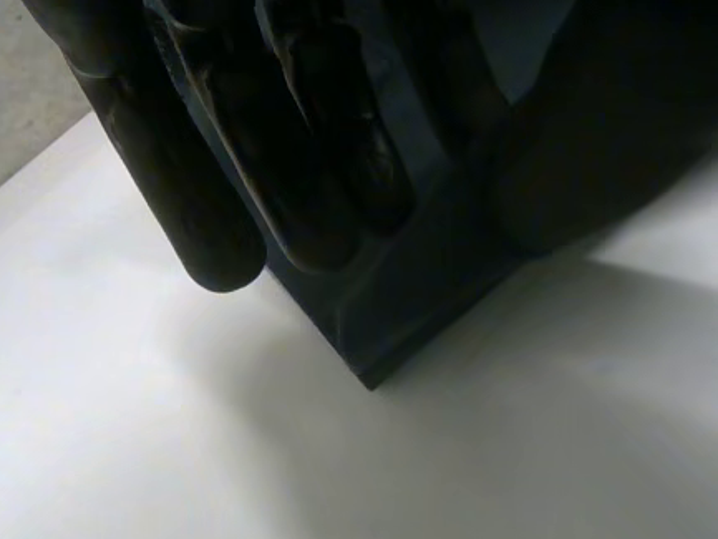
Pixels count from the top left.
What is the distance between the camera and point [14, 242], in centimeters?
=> I'd estimate 42.4cm.
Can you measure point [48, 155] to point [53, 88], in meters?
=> 0.067m or so.
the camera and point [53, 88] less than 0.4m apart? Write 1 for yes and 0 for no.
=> 0
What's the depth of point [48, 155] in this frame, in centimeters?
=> The depth is 54.8cm.
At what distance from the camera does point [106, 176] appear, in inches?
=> 16.7in.
